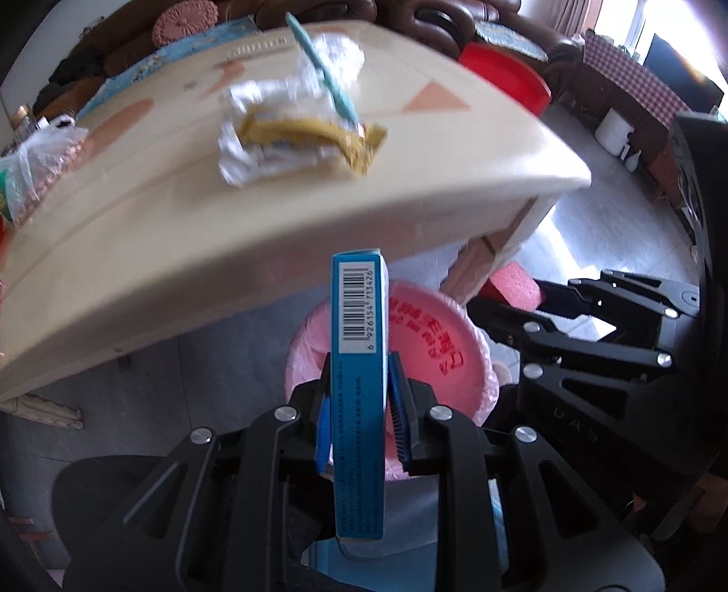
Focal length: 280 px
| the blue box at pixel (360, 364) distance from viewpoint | 3.6 in |
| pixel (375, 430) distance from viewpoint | 3.4 in |
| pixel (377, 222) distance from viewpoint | 7.9 in |
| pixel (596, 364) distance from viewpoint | 2.9 in |
